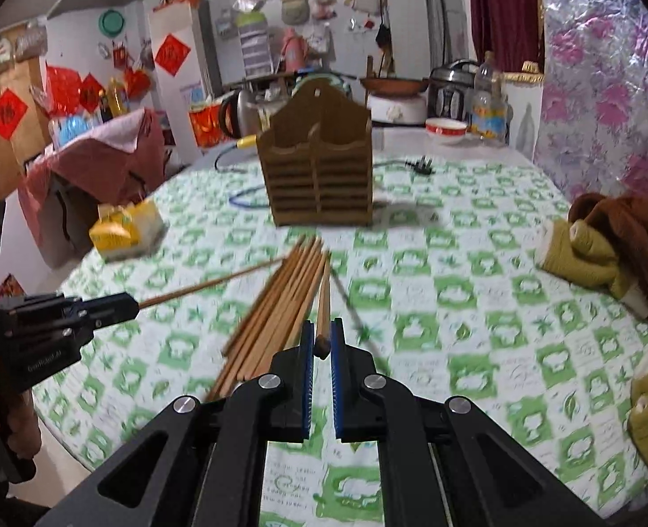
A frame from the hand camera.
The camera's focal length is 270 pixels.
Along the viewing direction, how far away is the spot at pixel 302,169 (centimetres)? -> Approx. 33.4 cm.
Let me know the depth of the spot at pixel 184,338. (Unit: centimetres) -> Approx. 25.6 cm.
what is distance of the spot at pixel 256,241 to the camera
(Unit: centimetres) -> Approx. 37.3 cm.
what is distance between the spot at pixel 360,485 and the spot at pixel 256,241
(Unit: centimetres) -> Approx. 31.9 cm.
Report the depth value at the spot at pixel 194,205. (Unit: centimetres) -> Approx. 49.3 cm.
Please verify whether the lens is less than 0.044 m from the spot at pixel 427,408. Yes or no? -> No.
